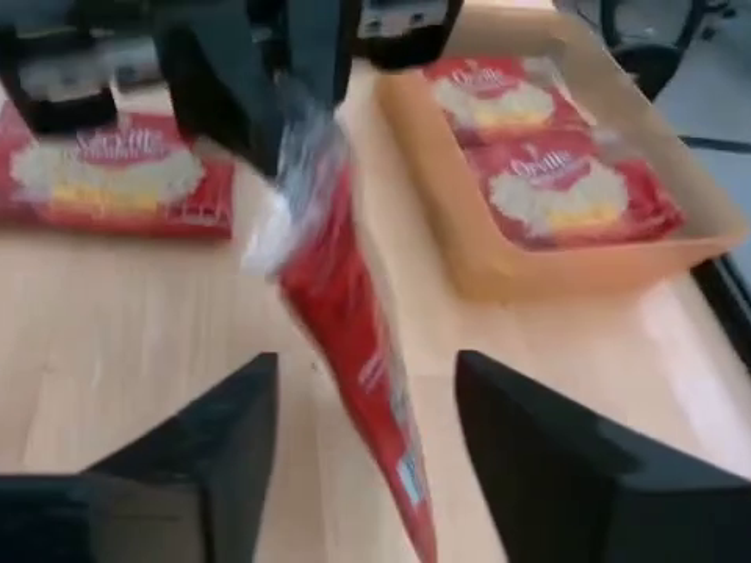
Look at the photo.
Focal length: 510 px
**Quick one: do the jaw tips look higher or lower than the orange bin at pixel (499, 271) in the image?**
lower

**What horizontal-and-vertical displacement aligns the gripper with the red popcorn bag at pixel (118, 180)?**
left 13.4 centimetres and up 0.6 centimetres

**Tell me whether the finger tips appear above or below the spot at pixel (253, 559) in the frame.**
above

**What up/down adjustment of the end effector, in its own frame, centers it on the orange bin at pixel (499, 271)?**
down 3.8 centimetres

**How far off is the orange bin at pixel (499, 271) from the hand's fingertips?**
20.2 centimetres

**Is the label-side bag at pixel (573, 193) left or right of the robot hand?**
right

